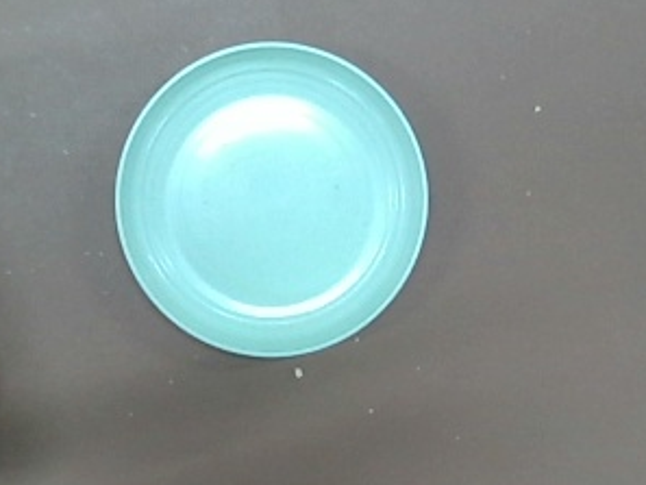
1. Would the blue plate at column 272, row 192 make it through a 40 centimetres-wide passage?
Yes
